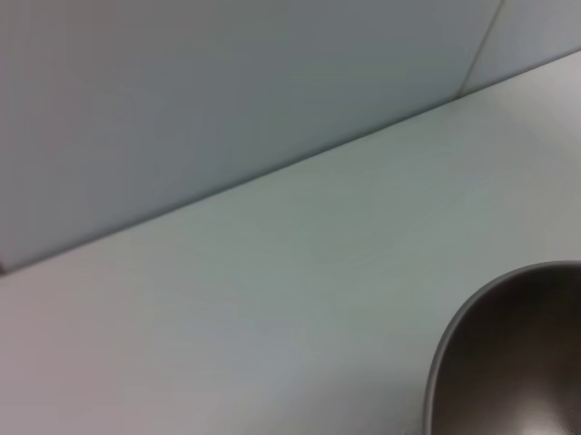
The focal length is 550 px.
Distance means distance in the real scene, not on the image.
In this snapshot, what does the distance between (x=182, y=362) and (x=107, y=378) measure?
3.8 centimetres

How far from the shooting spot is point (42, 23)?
9.22 inches

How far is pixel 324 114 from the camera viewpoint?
398mm

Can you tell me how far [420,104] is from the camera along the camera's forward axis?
471 millimetres

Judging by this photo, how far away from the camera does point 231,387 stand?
28.7 centimetres

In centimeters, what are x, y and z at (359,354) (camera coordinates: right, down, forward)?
(4.2, 7.6, 31.0)

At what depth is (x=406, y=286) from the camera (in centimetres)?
34.6

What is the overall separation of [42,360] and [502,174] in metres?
0.345

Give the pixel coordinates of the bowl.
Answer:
[518,353]

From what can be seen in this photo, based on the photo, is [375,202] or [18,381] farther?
[375,202]

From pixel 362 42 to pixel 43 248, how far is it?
0.781ft

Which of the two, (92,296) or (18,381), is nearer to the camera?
(18,381)

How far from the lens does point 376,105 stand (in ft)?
1.409

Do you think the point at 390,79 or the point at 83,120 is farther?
the point at 390,79

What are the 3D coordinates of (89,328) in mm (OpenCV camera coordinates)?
(-105, 59, 299)

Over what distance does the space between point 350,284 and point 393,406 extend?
78 mm

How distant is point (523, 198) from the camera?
0.417 metres

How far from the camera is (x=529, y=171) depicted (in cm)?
43.9
